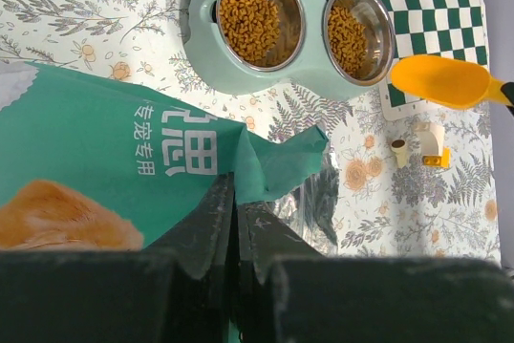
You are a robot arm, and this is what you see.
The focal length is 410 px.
depth from camera for the yellow scoop
I need it in cm. Just the number.
Answer:
50.5
Before I go further, how long is the yellow scoop? I need it in cm. Just the number.
Answer:
13.4
Depth to the mint-green feeder, please. I need it in cm. Just the number.
Answer:
49.3
